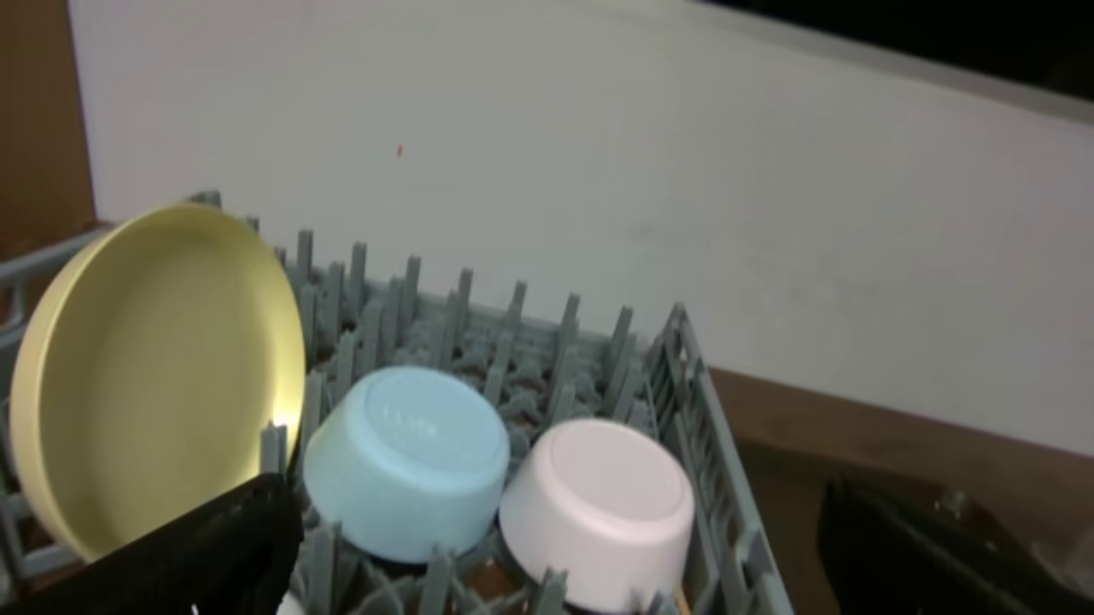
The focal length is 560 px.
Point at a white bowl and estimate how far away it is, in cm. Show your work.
Pixel: (599, 501)
Endpoints: (521, 465), (682, 565)
Apparent size = √((682 - 521)² + (565 - 465)²) = 190 px
Actual size ≈ 10.2 cm
Distance = focal length × actual size / apparent size = 560 × 10.2 / 190 = 30.1 cm
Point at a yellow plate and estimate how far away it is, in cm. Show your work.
Pixel: (161, 361)
Endpoints: (14, 442), (292, 295)
Apparent size = √((292 - 14)² + (442 - 295)²) = 314 px
Actual size ≈ 16.1 cm
Distance = focal length × actual size / apparent size = 560 × 16.1 / 314 = 28.7 cm
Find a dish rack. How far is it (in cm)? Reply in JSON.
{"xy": [655, 398], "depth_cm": 54.7}
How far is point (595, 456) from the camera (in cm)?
32.5
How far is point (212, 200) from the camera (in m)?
0.54
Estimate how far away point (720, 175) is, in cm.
58.8
